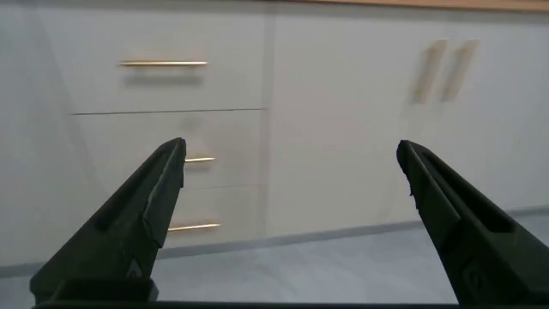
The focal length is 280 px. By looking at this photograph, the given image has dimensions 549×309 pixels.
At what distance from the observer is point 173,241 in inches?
35.86

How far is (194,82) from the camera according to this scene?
63.5 cm

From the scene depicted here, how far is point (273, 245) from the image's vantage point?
3.343 feet

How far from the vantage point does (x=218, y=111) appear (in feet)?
2.257

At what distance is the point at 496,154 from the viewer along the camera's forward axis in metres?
0.981

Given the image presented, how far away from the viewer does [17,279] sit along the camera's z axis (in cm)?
89.1

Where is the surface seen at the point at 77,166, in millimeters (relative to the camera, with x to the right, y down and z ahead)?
(-484, 31, 687)

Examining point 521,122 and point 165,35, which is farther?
point 521,122

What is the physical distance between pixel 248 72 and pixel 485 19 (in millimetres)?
588

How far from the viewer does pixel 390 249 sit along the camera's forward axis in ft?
3.394

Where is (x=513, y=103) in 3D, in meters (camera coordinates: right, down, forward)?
(0.745, -0.155, 0.861)

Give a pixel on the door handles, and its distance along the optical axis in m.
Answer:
[431,69], 0.727 m

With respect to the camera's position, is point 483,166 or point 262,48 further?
point 483,166

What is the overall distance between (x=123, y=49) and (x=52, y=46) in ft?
0.412

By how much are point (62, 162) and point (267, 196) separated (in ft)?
1.796

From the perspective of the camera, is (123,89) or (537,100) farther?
(537,100)

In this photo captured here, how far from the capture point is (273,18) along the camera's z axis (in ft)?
1.953

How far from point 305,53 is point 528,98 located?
2.459 ft
